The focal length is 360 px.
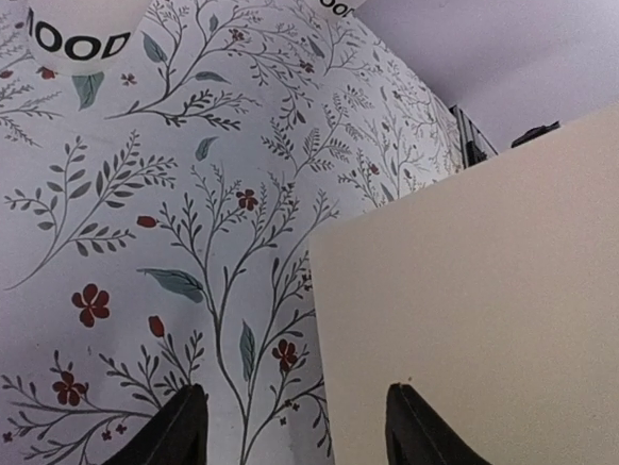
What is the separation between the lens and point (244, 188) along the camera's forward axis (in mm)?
206

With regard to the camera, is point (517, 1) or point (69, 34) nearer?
point (69, 34)

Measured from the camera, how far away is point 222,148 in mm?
208

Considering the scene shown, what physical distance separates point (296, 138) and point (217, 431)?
0.647 feet

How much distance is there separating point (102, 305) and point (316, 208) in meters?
0.148

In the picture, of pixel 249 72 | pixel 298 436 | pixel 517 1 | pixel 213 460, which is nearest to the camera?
pixel 213 460

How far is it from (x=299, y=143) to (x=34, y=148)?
0.176m

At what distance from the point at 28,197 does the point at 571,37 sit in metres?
0.746

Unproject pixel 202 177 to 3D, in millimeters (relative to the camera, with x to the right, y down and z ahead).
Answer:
(-58, -30, 190)

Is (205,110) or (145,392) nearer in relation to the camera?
(145,392)

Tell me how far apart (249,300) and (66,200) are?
100 mm

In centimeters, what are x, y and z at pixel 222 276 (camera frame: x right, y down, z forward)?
(-4.2, 2.1, 17.3)

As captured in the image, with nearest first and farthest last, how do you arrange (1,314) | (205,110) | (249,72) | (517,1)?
(1,314), (205,110), (249,72), (517,1)

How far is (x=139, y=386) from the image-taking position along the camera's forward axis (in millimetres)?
126

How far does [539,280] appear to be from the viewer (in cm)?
11.7

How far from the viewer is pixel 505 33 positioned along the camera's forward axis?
49.7 centimetres

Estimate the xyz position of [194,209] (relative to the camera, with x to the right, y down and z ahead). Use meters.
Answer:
(-0.059, -0.012, 0.178)

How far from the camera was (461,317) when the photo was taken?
0.437ft

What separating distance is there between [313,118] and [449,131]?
0.318 meters

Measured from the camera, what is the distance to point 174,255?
0.528ft

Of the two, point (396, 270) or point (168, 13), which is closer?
point (396, 270)

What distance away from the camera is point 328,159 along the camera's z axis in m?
0.271

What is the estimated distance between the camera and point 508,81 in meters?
0.559
